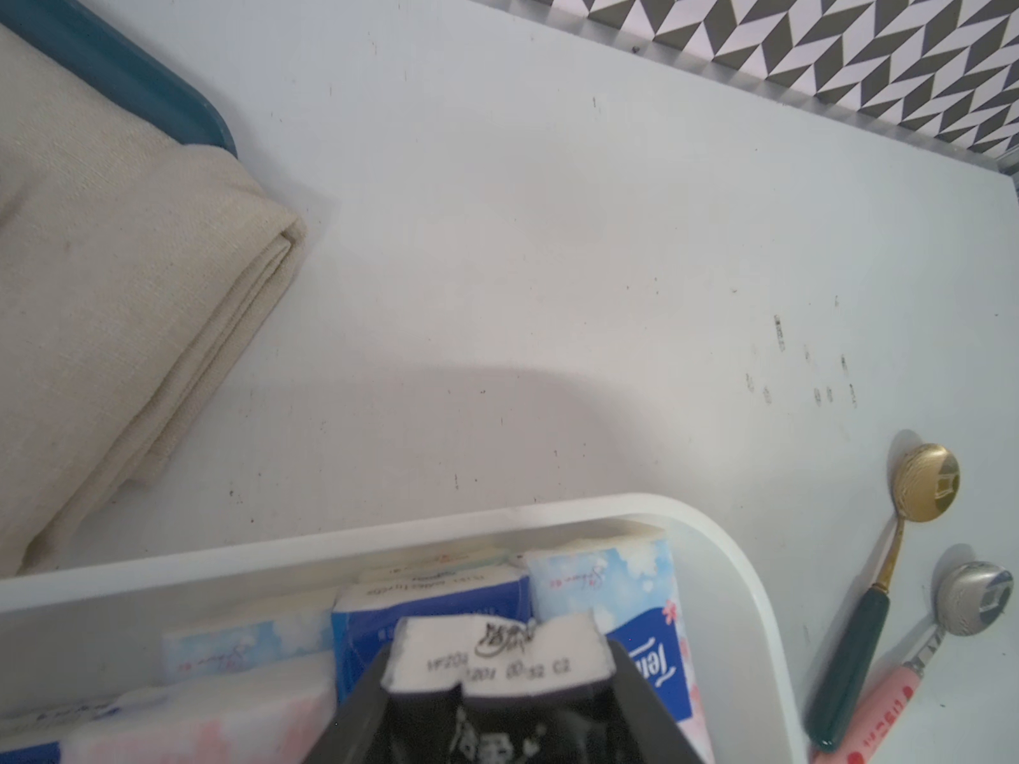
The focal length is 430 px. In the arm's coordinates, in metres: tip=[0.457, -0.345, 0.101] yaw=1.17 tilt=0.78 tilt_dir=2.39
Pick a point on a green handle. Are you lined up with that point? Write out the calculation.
Green handle: at (848, 672)
Where the gripper would land if it went straight down: (473, 645)
Error right in the picture ≈ 0.231 m
Error up in the picture ≈ -0.047 m
Picture right, in the arm's axes = (cos(yaw), sin(yaw)) = (cos(1.17), sin(1.17)) = (0.390, 0.921)
Picture up, in the arm's axes = (-sin(yaw), cos(yaw)) = (-0.921, 0.390)
Move = error right · picture right + error up · picture up = 0.231 · (0.390, 0.921) + (-0.047) · (-0.921, 0.390) = (0.133, 0.194) m
New position = tip + move = (0.457, -0.345) + (0.133, 0.194) = (0.590, -0.151) m
Length of the move = √(0.133² + 0.194²) = 0.235 m
Lined up (within 0.02 m)? 0.235 ≥ 0.02, so no
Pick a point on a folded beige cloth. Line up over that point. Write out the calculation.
Folded beige cloth: at (63, 332)
Where the gripper would land if it went straight down: (473, 645)
Error right in the picture ≈ -0.117 m
Error up in the picture ≈ 0.080 m
Picture right, in the arm's axes = (cos(yaw), sin(yaw)) = (cos(1.17), sin(1.17)) = (0.390, 0.921)
Picture up, in the arm's axes = (-sin(yaw), cos(yaw)) = (-0.921, 0.390)
Move = error right · picture right + error up · picture up = -0.117 · (0.390, 0.921) + 0.080 · (-0.921, 0.390) = (-0.119, -0.077) m
New position = tip + move = (0.457, -0.345) + (-0.119, -0.077) = (0.338, -0.422) m
Length of the move = √((-0.119)² + (-0.077)²) = 0.142 m
Lined up before moving (within 0.02 m)? 0.142 ≥ 0.02, so no
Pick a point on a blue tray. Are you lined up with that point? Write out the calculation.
Blue tray: at (111, 58)
Where the gripper would land if it went straight down: (473, 645)
Error right in the picture ≈ -0.128 m
Error up in the picture ≈ 0.194 m
Picture right, in the arm's axes = (cos(yaw), sin(yaw)) = (cos(1.17), sin(1.17)) = (0.390, 0.921)
Picture up, in the arm's axes = (-sin(yaw), cos(yaw)) = (-0.921, 0.390)
Move = error right · picture right + error up · picture up = -0.128 · (0.390, 0.921) + 0.194 · (-0.921, 0.390) = (-0.229, -0.042) m
New position = tip + move = (0.457, -0.345) + (-0.229, -0.042) = (0.228, -0.387) m
Length of the move = √((-0.229)² + (-0.042)²) = 0.233 m
Lined up (within 0.02 m)? 0.233 ≥ 0.02, so no
